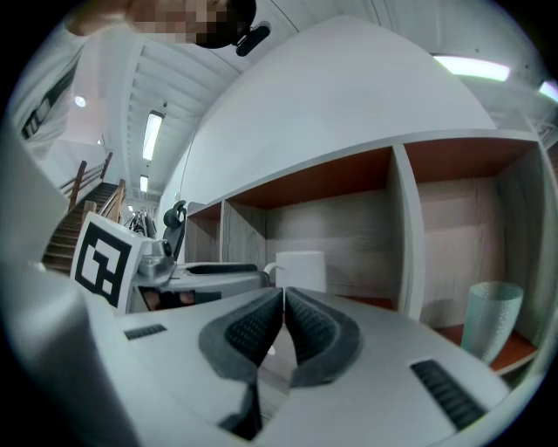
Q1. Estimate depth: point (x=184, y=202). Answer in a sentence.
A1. Point (x=184, y=202) sits about 777 millimetres away.

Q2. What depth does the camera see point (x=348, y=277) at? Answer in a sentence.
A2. I'd say 225 millimetres.

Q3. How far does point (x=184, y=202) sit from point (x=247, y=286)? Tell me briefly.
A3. Best guess: 922 millimetres.

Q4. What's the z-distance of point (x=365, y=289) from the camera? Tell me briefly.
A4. Roughly 202 millimetres from the viewpoint.

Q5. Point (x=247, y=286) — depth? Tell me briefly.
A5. Somewhere near 131 millimetres.

